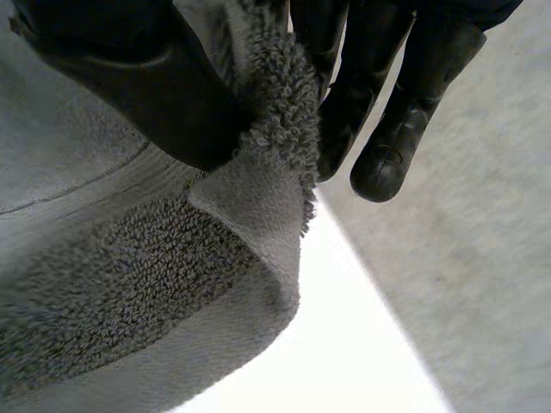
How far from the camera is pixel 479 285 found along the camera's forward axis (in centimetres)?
53.4

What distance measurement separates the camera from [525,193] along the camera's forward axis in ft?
1.602

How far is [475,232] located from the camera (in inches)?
20.84

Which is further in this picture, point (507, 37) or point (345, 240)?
point (345, 240)

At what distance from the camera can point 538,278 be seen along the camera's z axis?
0.492 metres

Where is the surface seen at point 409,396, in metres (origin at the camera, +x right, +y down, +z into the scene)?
(0.206, 0.290, 0.505)

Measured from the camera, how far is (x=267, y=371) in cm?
35.0

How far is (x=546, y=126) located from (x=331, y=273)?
0.368m

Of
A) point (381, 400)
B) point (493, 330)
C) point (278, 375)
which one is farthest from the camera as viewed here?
point (493, 330)

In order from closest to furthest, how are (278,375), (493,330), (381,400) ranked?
(278,375) → (381,400) → (493,330)

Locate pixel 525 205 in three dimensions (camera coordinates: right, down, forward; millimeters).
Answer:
(369, 2, 490)

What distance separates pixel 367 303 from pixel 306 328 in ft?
0.600

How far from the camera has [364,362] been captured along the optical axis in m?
0.472

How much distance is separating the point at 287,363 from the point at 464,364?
1.206 feet

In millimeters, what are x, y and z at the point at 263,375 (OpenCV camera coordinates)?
(-9, 175, 344)

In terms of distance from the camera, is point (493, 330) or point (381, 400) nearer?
point (381, 400)

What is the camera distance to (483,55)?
495 millimetres

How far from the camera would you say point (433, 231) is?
22.13 inches

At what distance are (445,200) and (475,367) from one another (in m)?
0.280

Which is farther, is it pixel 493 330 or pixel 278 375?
pixel 493 330

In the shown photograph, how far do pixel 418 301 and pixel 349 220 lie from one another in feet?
0.604

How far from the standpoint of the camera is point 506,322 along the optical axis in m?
0.521

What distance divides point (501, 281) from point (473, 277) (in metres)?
0.037
